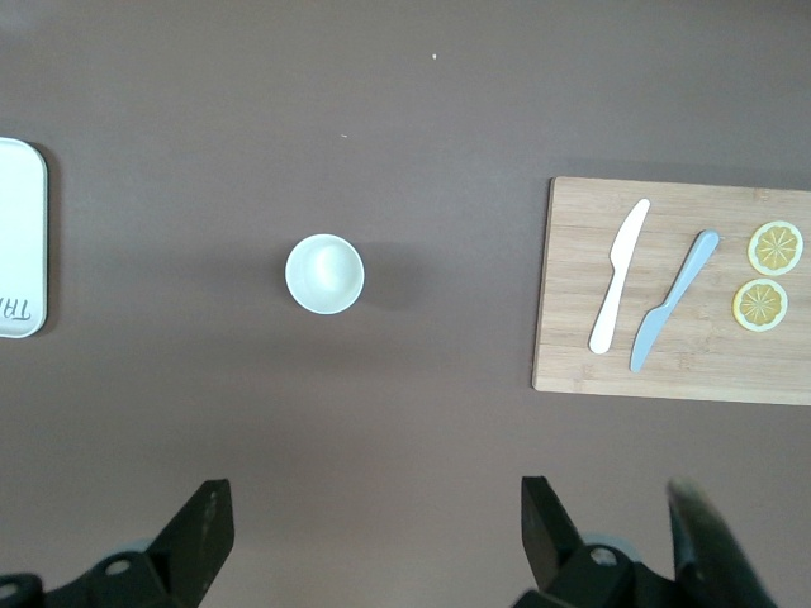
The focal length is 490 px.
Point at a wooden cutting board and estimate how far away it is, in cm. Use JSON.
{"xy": [710, 342], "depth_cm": 54.1}
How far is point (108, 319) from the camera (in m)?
0.560
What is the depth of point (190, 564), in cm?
12.1
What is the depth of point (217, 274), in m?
0.552
